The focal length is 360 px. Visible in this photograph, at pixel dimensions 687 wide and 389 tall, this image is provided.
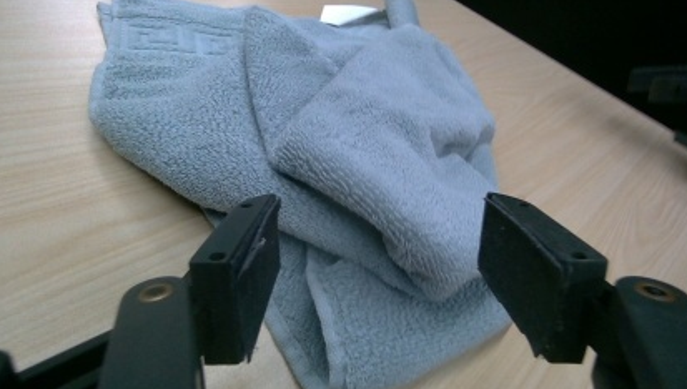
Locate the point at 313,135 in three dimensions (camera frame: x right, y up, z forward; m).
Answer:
(-0.014, 0.027, 0.164)

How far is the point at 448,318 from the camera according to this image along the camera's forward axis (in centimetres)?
16.7

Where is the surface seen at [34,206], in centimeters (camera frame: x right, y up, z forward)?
(-13.3, -0.5, 15.5)

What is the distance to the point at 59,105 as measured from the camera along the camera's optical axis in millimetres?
199

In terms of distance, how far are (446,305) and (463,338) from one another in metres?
0.016

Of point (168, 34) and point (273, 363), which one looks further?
point (168, 34)

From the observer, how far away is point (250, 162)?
0.560 ft

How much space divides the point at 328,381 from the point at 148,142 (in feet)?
0.446

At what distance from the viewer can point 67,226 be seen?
0.504 ft

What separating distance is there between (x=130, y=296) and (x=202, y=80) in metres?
0.166

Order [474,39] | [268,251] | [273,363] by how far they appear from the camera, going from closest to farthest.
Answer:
[268,251] → [273,363] → [474,39]

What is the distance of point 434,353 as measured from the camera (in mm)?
156

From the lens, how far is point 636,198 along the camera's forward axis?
33.0cm

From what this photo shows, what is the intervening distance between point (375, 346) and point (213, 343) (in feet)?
0.304

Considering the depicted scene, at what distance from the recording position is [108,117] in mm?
181

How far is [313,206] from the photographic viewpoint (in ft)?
0.554

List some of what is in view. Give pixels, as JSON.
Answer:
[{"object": "towel", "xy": [360, 155]}]

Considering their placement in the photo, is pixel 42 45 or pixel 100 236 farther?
pixel 42 45
